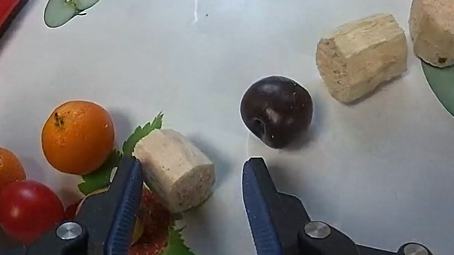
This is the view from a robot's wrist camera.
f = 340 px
From the camera's view, which side of the dark plum should I push, left or right, to slide it away from the tomato near <29, 208>?
Answer:
Left.
Turn this picture upside down. Is the orange near <78, 131> then on the right or left of the dark plum?
Answer:
Right.
Where would the beige cork-like chunk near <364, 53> land, bottom or top, once the image is given a quarter-turn clockwise?
Answer:
Bottom.
Compared with the tomato near <29, 208>, which side edge of the frame is the beige cork-like chunk closer to, left or right?
Answer:
Right.
